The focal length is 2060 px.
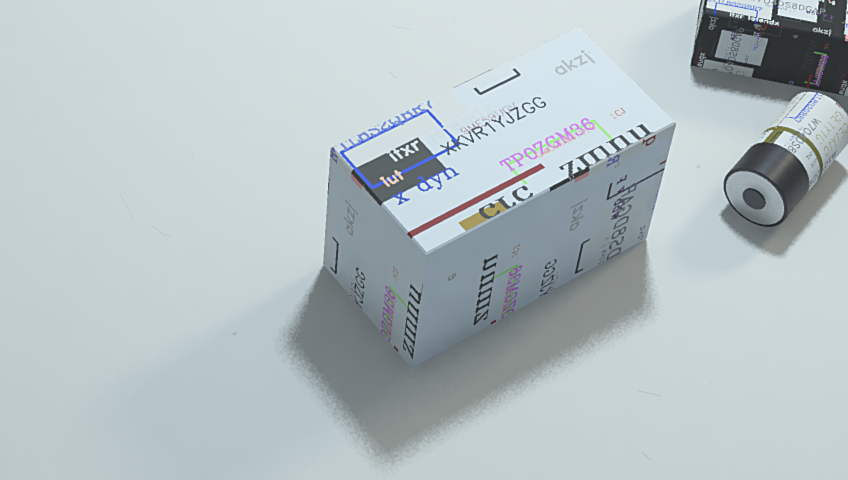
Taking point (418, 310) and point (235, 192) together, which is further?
point (235, 192)

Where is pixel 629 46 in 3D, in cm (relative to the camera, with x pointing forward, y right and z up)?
(100.0, 10.0, 9.4)

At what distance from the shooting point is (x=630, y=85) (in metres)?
0.88

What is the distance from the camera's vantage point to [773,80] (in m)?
0.99

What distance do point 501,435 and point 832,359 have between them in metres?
0.15

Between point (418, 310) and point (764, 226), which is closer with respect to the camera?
point (418, 310)

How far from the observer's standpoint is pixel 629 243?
3.010 ft

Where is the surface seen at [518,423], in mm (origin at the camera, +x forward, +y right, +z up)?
(858, 39, -77)

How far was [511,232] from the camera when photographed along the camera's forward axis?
841 millimetres

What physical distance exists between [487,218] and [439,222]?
0.02m

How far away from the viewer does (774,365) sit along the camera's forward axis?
0.89 metres

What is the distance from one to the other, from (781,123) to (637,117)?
0.335 feet

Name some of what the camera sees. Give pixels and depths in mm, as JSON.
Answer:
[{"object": "battery", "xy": [787, 159], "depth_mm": 918}]

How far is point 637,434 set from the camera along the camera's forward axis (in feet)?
2.82

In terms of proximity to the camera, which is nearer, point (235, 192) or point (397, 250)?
point (397, 250)

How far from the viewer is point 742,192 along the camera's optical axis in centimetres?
92.7

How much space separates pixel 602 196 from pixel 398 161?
0.302ft

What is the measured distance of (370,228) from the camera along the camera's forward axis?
2.765ft
